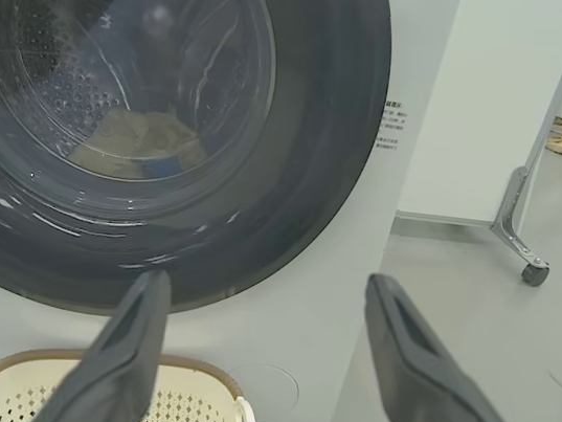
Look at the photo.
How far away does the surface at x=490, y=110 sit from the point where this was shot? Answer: 116.9 centimeters.
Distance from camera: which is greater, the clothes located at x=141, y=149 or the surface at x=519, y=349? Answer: The surface at x=519, y=349.
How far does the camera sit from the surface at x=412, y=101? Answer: 46.5 centimeters.
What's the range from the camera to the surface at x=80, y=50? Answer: 47.1 centimeters.
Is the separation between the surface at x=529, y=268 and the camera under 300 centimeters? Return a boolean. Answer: True
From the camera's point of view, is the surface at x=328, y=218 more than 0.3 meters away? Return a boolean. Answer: True
